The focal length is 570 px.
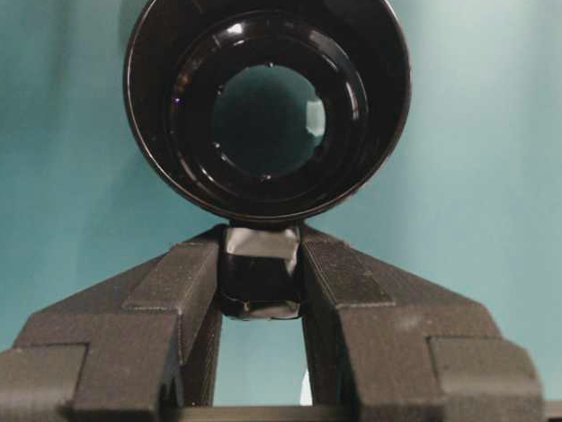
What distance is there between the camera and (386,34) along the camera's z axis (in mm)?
129

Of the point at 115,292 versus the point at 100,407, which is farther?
the point at 115,292

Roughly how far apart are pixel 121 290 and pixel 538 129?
16.7 centimetres

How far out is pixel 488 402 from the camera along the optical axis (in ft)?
0.235

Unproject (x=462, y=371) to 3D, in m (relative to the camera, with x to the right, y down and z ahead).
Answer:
(0.024, 0.021, 0.076)

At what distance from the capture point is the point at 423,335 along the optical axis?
9.0 centimetres

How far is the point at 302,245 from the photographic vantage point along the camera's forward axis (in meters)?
0.137

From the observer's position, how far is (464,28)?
8.24 inches

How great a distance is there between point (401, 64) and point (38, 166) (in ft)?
0.436

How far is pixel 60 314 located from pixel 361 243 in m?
0.129

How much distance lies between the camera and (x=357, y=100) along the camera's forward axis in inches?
5.80

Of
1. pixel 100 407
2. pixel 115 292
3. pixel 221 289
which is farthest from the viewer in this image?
pixel 221 289

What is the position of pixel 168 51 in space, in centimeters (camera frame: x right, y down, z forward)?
(-2.7, -3.9, 13.8)

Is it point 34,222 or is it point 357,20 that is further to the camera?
point 34,222

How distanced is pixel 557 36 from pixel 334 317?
0.168m

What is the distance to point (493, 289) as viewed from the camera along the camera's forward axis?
0.670 ft

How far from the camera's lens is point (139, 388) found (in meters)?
0.074

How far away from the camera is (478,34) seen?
210 mm

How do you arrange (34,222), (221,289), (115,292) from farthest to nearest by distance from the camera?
1. (34,222)
2. (221,289)
3. (115,292)

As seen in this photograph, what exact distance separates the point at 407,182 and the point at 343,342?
0.402ft

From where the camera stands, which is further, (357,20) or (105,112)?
(105,112)

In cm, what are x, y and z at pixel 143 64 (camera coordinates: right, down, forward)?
(-3.1, -3.3, 12.8)

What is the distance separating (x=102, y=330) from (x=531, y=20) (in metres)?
0.194
